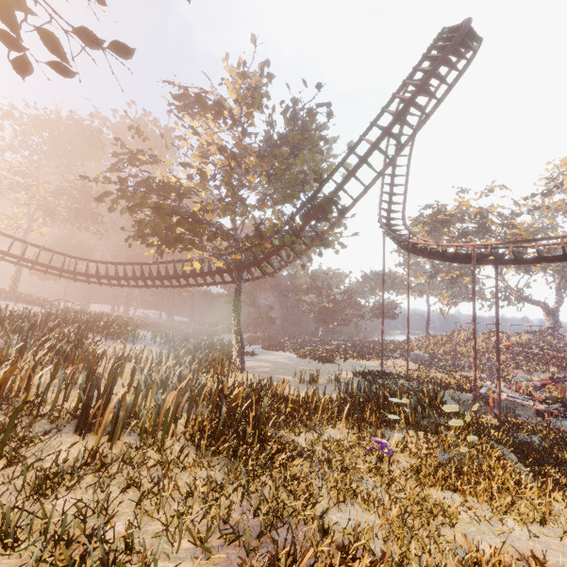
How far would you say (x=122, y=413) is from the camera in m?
5.81

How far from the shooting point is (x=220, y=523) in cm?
407

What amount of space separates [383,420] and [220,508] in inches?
395

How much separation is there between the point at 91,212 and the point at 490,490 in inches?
1816

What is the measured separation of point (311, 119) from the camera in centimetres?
1892

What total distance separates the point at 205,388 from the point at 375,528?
652 cm

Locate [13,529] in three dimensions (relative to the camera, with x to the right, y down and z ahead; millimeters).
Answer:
(-2683, 2451, 2992)

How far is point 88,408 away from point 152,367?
4.55 meters

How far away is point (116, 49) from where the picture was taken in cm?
548

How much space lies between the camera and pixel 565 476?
10.7m

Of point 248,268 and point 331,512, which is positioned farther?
point 248,268

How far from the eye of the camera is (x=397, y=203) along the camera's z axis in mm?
27255

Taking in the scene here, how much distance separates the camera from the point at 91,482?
14.5 ft

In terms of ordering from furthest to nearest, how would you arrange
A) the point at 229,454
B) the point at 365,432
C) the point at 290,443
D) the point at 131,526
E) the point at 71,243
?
the point at 71,243
the point at 365,432
the point at 290,443
the point at 229,454
the point at 131,526

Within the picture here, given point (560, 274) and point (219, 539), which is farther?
point (560, 274)

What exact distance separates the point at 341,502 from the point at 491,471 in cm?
530

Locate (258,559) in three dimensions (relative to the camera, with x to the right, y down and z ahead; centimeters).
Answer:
(-29, 327, 352)

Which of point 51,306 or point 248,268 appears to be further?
point 51,306

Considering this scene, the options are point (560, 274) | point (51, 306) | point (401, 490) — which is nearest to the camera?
point (401, 490)

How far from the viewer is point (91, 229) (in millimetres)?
43219

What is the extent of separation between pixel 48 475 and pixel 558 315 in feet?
217

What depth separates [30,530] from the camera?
3105 millimetres

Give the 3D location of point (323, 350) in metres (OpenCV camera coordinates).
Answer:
(5.51, 9.29, 41.67)
